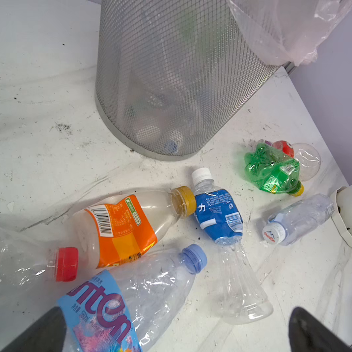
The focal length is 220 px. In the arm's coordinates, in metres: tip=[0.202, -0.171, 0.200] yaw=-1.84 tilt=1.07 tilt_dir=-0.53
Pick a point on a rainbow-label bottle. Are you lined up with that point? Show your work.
Rainbow-label bottle: pixel (109, 325)
Going straight down, the gripper lands at: (114, 330)
Offset right in the picture ≈ -0.005 m
Offset up in the picture ≈ 0.004 m
Picture right, in the arm's axes = (cos(yaw), sin(yaw)) = (cos(-1.84), sin(-1.84)) = (-0.266, -0.964)
Picture up, in the arm's axes = (-sin(yaw), cos(yaw)) = (0.964, -0.266)
Move = offset right * picture right + offset up * picture up = -0.005 * (-0.266, -0.964) + 0.004 * (0.964, -0.266) = (0.005, 0.004) m
Goal = tip + move = (0.202, -0.171) + (0.005, 0.004) = (0.207, -0.167) m
Distance to move = sqrt(0.005^2 + 0.004^2) = 0.006 m
Lined up (within 0.02 m)? 0.006 < 0.02, so yes
